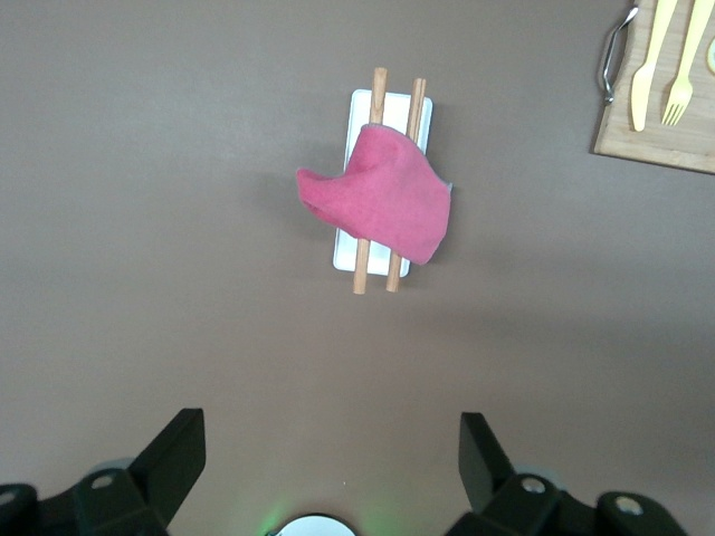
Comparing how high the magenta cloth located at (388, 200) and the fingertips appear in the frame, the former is higher.
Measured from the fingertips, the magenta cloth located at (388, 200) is 331 millimeters away.
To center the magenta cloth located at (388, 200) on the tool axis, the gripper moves 39 millimeters to the right and 113 millimeters up.
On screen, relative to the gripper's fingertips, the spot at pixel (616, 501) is lower.
